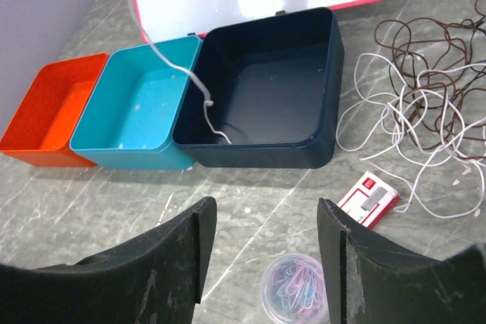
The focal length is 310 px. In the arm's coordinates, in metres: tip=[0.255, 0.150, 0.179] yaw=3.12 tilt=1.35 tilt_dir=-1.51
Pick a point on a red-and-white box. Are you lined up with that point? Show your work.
Red-and-white box: pixel (370, 199)
Where the gripper would land if lowered vertically: (335, 262)
Gap right in the picture ≈ 0.042 m
Gap up in the picture ≈ 0.053 m
Picture right, in the arm's axes = (cos(yaw), sin(yaw)) = (cos(3.12), sin(3.12)) = (-1.000, 0.022)
Picture up, in the arm's axes = (-sin(yaw), cos(yaw)) = (-0.022, -1.000)
Move = gap right × picture right + gap up × picture up = 0.042 × (-1.000, 0.022) + 0.053 × (-0.022, -1.000) = (-0.043, -0.052) m
Goal = tip + move = (0.255, 0.150) + (-0.043, -0.052) = (0.212, 0.098) m
Length of the move = √((-0.043)² + (-0.052)²) = 0.067 m
Lined up (within 0.02 m)? 0.067 ≥ 0.02, so no
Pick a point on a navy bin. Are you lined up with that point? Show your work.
Navy bin: pixel (269, 68)
Where the gripper would land if lowered vertically: (335, 262)
Gap right in the picture ≈ -0.069 m
Gap up in the picture ≈ 0.266 m
Picture right, in the arm's axes = (cos(yaw), sin(yaw)) = (cos(3.12), sin(3.12)) = (-1.000, 0.022)
Picture up, in the arm's axes = (-sin(yaw), cos(yaw)) = (-0.022, -1.000)
Move = gap right × picture right + gap up × picture up = -0.069 × (-1.000, 0.022) + 0.266 × (-0.022, -1.000) = (0.063, -0.268) m
Goal = tip + move = (0.255, 0.150) + (0.063, -0.268) = (0.318, -0.118) m
Length of the move = √(0.063² + (-0.268)²) = 0.275 m
Lined up (within 0.02 m)? 0.275 ≥ 0.02, so no
